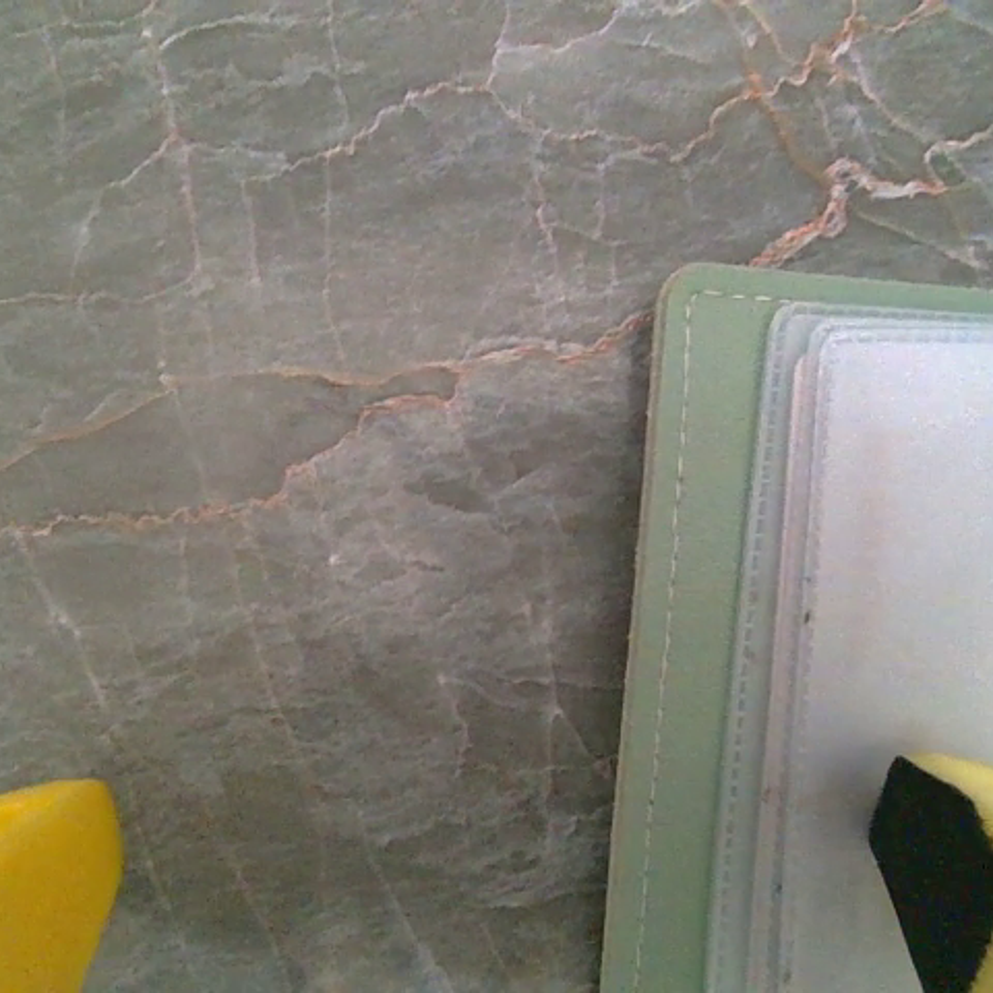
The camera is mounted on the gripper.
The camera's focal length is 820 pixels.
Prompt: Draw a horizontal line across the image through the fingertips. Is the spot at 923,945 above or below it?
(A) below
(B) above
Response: (A)

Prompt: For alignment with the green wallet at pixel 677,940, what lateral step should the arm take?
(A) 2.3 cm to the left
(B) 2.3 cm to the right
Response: (B)

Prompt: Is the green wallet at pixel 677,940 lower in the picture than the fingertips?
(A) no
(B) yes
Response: (B)

